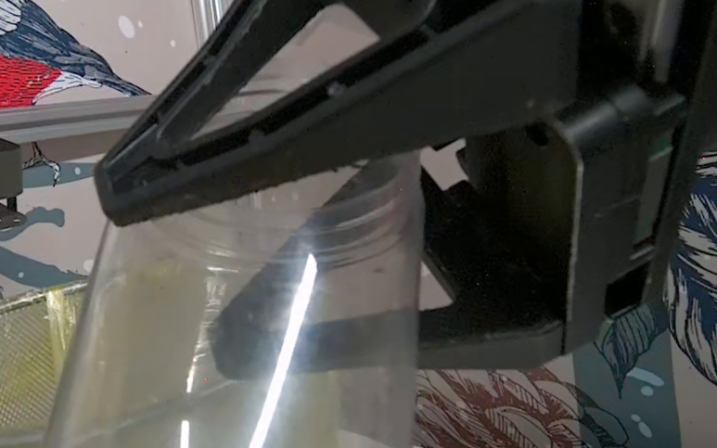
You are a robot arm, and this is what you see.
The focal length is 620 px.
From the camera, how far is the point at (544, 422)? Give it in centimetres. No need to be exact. roughly 75 cm
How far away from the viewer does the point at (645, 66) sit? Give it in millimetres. roughly 115 mm
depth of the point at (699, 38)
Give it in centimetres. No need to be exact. roughly 11 cm
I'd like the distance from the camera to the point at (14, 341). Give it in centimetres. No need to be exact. roughly 40 cm
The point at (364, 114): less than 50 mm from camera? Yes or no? no
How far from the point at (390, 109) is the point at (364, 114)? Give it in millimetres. roughly 4 mm
